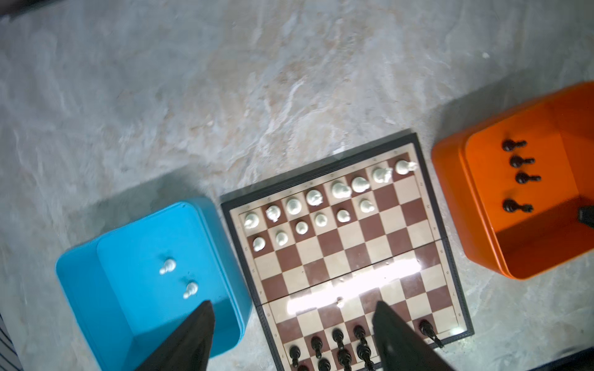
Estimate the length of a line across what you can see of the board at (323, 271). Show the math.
True size ≈ 28.4 cm
Edges: (251, 295), (445, 233)
Size in the image = √((445 - 251)² + (295 - 233)²) = 204 px
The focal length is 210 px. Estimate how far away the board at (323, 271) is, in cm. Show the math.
Depth = focal length × true size / size in the image = 210 × 28.4 / 204 = 29.2 cm
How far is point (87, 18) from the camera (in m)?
0.289
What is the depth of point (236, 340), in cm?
26.2
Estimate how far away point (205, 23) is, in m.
0.291
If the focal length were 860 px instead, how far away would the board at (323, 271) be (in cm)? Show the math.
Depth = focal length × true size / size in the image = 860 × 28.4 / 204 = 119.7 cm
